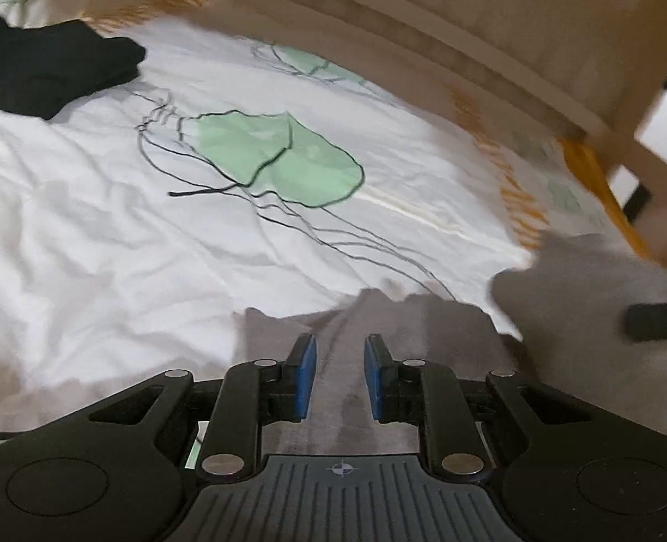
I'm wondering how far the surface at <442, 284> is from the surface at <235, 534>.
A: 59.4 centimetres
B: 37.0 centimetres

B

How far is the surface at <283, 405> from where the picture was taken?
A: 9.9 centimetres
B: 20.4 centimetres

A

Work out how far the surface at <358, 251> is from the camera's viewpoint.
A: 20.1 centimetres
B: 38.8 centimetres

B

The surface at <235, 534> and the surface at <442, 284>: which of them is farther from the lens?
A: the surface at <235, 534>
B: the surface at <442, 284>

B

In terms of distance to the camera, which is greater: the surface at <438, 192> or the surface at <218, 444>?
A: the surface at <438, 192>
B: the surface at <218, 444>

A

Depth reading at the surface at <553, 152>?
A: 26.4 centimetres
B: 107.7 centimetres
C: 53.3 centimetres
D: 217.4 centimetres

B

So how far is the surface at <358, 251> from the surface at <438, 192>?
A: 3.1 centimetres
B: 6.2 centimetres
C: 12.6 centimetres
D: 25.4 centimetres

D

